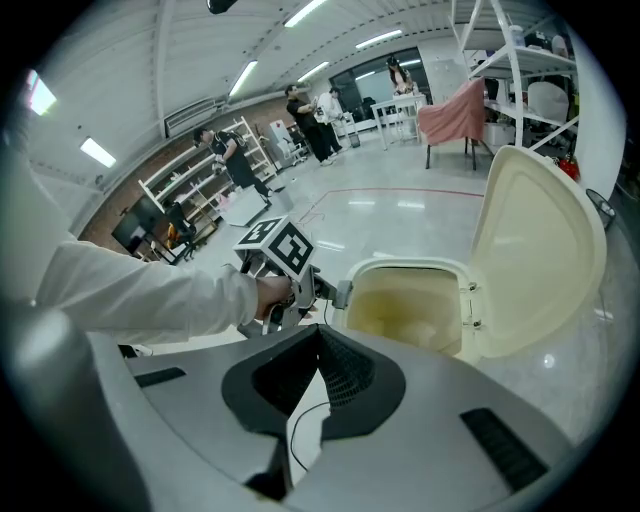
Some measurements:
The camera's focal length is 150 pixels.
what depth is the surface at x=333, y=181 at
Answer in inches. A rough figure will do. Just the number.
74
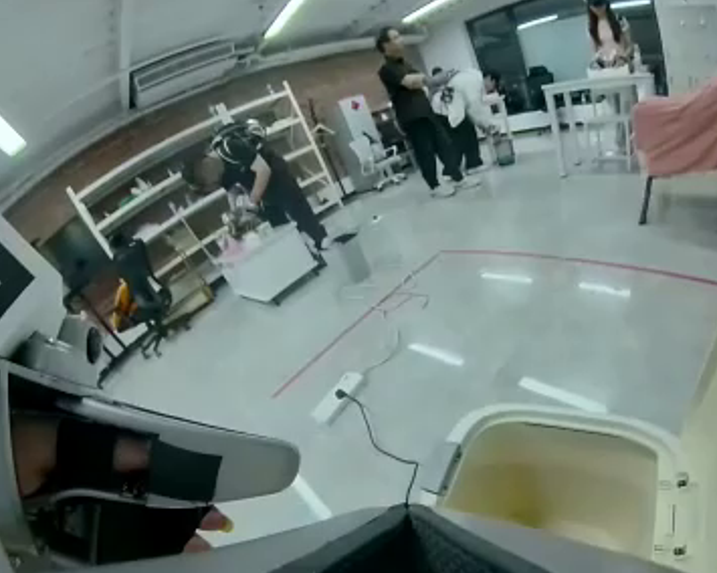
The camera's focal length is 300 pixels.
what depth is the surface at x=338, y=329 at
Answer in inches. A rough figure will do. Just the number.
59
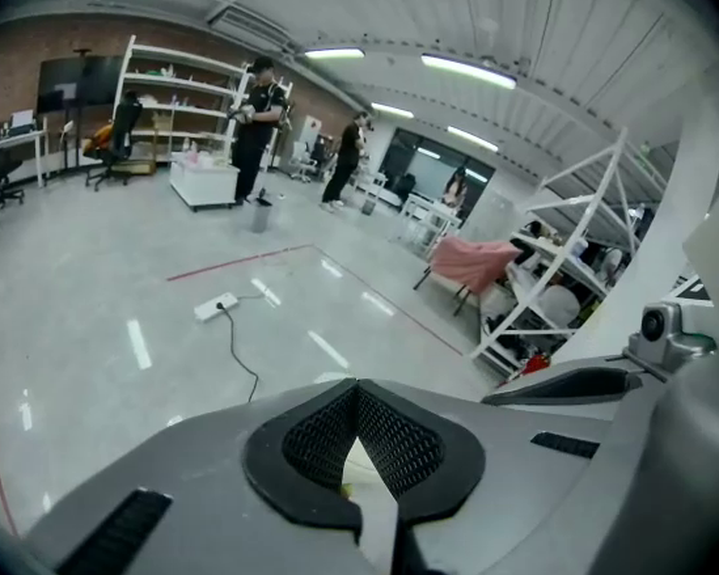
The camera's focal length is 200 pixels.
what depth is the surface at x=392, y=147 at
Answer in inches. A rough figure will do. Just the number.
209
